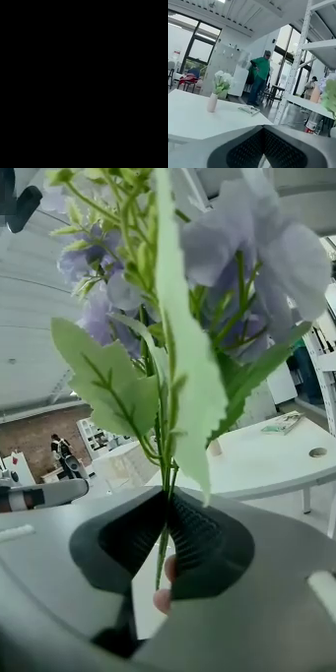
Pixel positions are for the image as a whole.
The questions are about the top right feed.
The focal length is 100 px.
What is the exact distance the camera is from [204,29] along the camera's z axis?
3.407 metres

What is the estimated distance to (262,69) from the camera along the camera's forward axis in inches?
110.12

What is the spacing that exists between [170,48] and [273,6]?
3.645 m

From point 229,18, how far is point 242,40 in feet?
3.299

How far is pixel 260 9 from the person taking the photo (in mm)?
2285

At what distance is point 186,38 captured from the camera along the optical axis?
3.146 metres

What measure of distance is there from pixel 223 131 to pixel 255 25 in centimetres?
360.4

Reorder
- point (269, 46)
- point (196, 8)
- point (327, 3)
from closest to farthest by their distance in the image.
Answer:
1. point (327, 3)
2. point (196, 8)
3. point (269, 46)

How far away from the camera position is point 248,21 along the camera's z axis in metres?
3.074

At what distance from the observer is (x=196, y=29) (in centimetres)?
326.8

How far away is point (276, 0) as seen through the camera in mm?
1776

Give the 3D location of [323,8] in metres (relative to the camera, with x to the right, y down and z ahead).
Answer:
(0.641, -0.685, 0.618)

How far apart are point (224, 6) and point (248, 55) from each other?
190.9 centimetres

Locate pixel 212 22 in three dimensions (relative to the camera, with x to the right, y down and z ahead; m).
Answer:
(-1.547, -2.347, 3.316)

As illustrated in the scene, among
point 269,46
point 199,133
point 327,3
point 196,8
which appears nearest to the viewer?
point 199,133

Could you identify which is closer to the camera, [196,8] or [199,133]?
[199,133]

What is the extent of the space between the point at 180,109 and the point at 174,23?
423.0cm

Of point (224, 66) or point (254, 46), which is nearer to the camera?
point (224, 66)

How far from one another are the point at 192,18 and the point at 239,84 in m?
3.212

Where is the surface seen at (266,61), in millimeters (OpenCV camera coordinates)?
(420, -654, 2830)

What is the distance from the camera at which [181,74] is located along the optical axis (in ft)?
11.016

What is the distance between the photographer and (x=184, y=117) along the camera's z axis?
45.1 centimetres

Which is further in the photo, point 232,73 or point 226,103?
point 232,73
